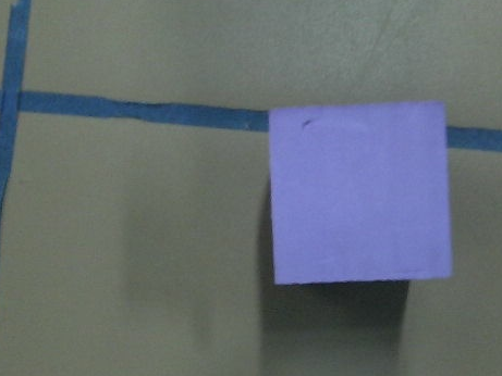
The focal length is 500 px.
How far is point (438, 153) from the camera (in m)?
0.17
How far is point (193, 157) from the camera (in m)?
0.23
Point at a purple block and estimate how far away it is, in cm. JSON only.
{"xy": [359, 171], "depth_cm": 16.9}
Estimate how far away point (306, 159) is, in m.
0.17
